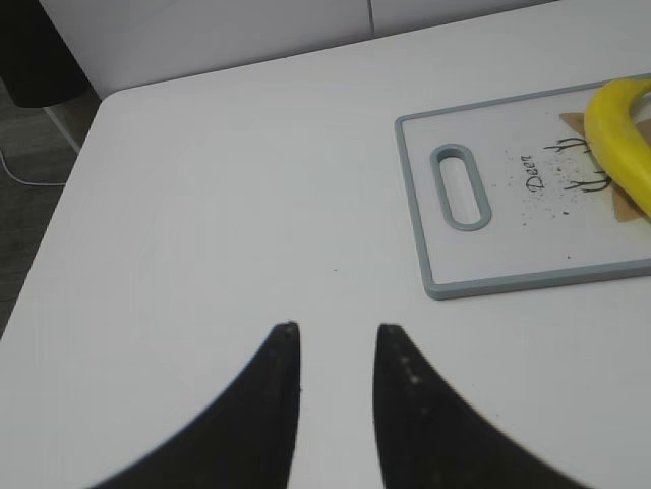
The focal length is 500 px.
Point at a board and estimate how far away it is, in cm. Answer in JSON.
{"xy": [521, 221], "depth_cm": 42.1}
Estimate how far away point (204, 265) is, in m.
0.465
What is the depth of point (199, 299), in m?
0.441
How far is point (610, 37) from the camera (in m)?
0.568
